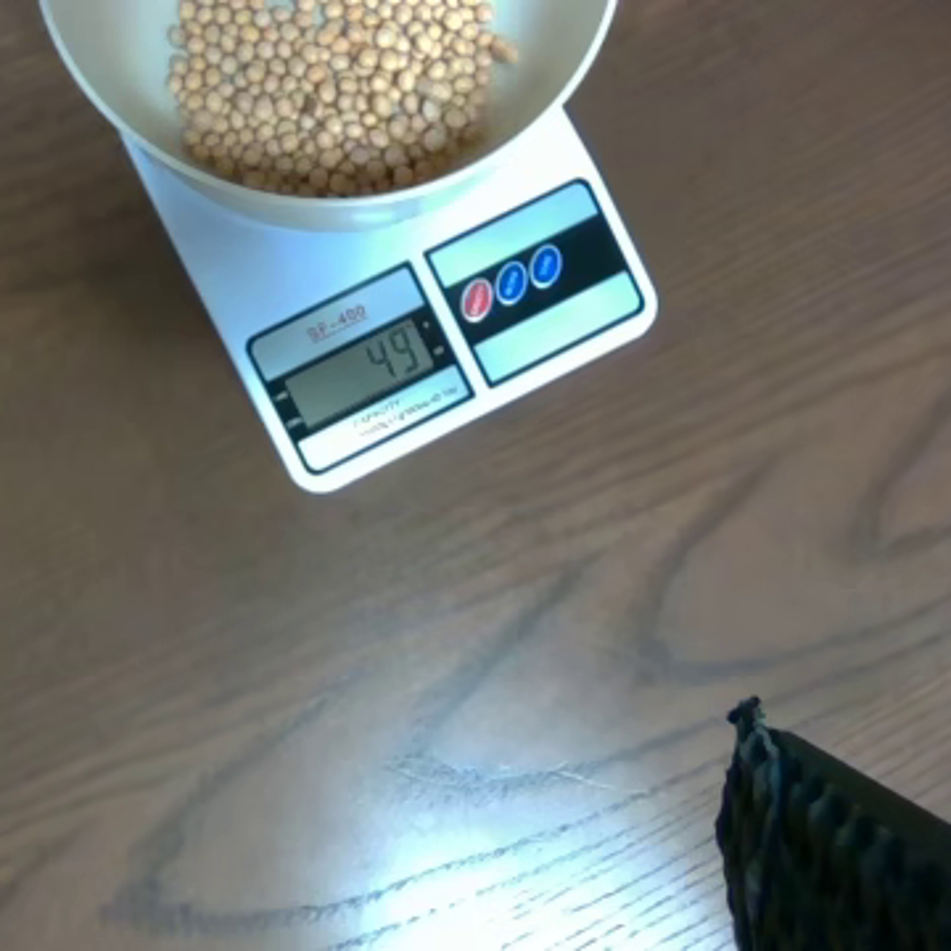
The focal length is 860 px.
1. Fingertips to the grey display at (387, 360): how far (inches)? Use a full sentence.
Right now, the grey display at (387, 360) is 9.1 in from the gripper tips.
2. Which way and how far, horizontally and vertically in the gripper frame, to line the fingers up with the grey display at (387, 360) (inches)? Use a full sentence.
The sideways and vertical offset from the gripper's axis to the grey display at (387, 360) is 0.4 in to the right and 1.1 in down.
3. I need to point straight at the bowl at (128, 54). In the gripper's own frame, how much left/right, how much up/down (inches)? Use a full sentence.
The in-plane displacement from the gripper axis to the bowl at (128, 54) amounts to 2.9 in to the left and 2.9 in up.
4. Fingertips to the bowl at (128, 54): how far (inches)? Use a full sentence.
Right now, the bowl at (128, 54) is 10.2 in from the gripper tips.
